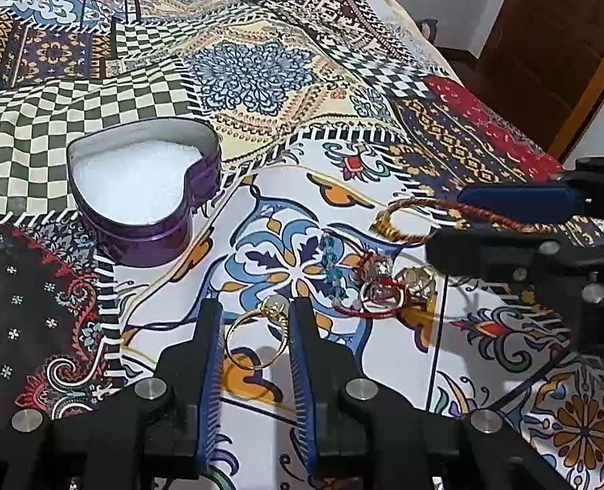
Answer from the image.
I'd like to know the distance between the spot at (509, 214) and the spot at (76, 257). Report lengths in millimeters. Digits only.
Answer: 234
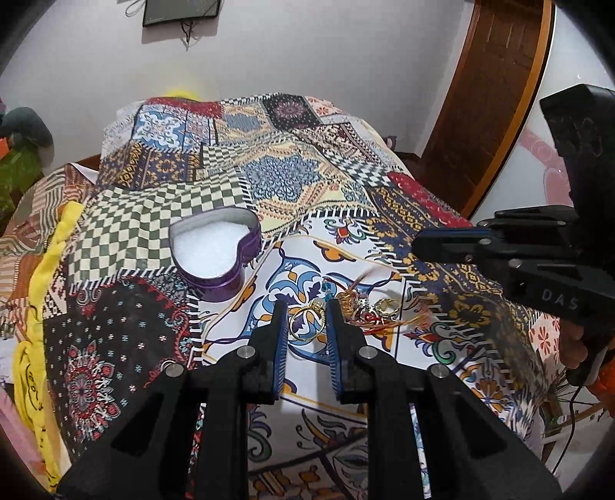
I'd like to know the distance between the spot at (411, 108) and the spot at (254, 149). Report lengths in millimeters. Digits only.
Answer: 1858
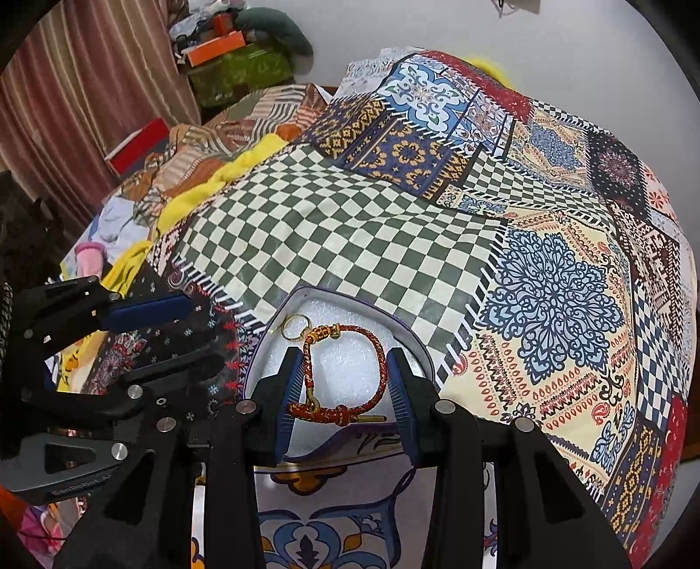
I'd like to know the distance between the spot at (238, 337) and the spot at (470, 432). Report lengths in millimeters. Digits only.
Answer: 167
